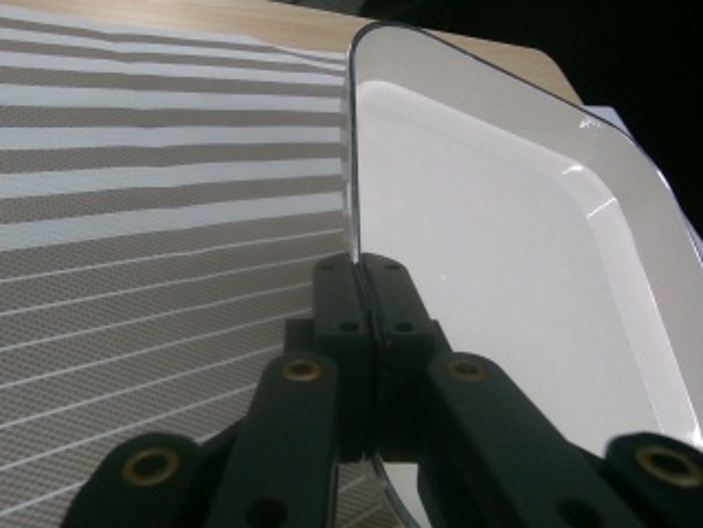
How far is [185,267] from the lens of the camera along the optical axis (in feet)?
0.659

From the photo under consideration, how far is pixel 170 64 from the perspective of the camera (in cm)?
24.7

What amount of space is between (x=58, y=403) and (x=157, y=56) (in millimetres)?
185

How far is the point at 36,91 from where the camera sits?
19.8 cm

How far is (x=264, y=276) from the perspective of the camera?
21.9cm

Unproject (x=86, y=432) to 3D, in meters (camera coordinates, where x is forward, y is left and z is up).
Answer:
(0.155, 0.091, -0.058)

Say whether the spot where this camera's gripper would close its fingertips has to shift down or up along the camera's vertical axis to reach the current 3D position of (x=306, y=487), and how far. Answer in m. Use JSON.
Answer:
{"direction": "down", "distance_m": 0.017}

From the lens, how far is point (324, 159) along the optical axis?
0.903 feet

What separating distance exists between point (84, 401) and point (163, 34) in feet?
0.693

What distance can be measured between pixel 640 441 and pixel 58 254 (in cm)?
18.9

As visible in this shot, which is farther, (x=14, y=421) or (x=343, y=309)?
(x=14, y=421)

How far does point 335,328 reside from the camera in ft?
0.262

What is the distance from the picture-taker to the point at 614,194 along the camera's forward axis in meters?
0.218

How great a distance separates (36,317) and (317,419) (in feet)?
0.485

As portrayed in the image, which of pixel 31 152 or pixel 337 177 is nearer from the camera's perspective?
pixel 31 152

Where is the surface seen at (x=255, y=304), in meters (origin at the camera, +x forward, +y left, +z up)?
(0.211, 0.043, -0.018)

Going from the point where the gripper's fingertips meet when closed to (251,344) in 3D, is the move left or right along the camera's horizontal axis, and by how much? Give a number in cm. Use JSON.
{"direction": "left", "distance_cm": 4.3}

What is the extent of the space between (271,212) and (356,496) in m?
0.135

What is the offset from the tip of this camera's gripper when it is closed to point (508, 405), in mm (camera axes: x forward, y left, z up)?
(-50, -21, -11)

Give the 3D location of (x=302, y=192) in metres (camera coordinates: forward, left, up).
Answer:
(0.255, 0.027, 0.038)

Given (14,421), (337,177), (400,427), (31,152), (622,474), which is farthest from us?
(337,177)

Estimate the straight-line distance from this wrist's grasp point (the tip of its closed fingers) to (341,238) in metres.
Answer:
0.143

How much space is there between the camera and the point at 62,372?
0.159 m

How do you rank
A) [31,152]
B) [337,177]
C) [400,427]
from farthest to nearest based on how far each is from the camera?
[337,177] > [31,152] > [400,427]

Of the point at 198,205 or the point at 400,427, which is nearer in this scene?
the point at 400,427

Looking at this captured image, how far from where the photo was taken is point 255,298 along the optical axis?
8.35 inches
